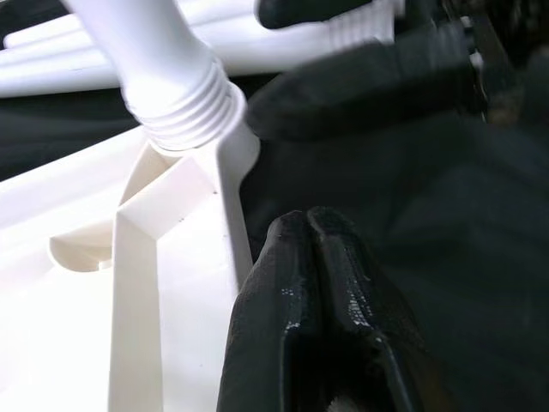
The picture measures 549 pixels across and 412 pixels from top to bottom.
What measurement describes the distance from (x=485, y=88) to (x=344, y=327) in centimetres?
7.4

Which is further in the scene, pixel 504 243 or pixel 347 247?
pixel 504 243

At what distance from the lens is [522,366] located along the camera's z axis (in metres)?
0.11

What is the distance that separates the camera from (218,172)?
146 mm

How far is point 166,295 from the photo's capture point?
144 millimetres

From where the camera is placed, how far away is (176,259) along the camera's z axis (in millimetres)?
152

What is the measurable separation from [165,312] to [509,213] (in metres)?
0.14

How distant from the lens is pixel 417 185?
0.14m

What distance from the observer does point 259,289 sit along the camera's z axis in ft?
0.22

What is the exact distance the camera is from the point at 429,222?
0.447 ft

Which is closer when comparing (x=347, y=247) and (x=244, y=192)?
(x=347, y=247)

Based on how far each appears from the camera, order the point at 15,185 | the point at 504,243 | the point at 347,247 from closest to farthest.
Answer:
1. the point at 347,247
2. the point at 504,243
3. the point at 15,185

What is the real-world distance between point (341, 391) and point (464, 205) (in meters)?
0.10

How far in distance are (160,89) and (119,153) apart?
2.58 inches

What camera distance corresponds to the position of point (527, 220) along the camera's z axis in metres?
0.13

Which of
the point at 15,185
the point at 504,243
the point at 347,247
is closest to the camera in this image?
the point at 347,247

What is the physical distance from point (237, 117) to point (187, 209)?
0.156 ft

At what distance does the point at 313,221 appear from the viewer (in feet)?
0.28

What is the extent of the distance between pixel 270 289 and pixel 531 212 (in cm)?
11.5

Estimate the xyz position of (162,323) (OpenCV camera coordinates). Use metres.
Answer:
(-0.045, 0.046, 0.137)

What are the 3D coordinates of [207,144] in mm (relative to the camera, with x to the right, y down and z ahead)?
(-29, -25, 145)

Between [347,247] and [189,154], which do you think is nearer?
[347,247]

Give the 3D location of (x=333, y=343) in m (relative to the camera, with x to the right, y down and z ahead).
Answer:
(0.010, 0.023, 0.058)
